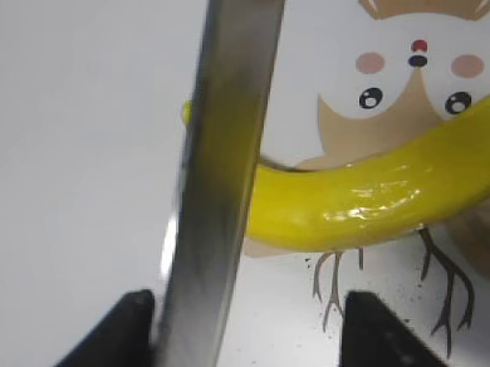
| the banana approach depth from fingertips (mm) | 128 |
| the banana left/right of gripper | right |
